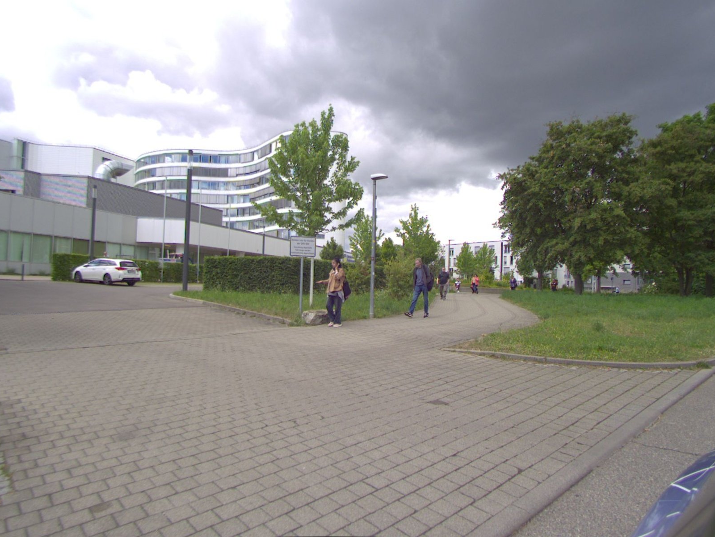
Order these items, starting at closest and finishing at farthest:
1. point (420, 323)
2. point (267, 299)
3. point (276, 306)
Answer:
point (420, 323) → point (276, 306) → point (267, 299)

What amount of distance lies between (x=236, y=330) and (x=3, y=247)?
3225 centimetres

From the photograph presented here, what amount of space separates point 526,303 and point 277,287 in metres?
10.9

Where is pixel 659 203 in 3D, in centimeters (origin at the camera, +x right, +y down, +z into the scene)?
(1509, -312, 2330)

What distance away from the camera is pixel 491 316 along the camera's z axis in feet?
45.4

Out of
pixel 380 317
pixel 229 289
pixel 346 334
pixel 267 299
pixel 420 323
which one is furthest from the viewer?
pixel 229 289

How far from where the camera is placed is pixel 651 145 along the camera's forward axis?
1167 inches

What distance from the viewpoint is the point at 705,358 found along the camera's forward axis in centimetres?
716

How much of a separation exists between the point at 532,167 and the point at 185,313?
2022 cm

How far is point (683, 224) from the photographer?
27958 mm

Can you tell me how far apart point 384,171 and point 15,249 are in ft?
109

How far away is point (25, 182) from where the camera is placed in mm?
40238

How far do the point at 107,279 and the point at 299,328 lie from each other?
1882 cm

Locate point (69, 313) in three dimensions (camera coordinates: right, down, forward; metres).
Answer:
(-7.48, 1.13, 11.03)

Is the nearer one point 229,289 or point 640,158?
point 229,289

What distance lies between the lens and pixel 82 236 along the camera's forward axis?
3704 centimetres

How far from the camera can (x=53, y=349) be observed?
682 cm

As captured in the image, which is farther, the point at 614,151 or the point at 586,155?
the point at 586,155

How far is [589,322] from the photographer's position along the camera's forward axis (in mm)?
11589

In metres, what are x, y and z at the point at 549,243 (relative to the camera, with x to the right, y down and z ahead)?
(10.22, -1.27, 24.48)

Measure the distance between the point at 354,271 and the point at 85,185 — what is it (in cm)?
3599

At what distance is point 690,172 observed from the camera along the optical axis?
975 inches

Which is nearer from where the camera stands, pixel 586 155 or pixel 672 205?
pixel 672 205
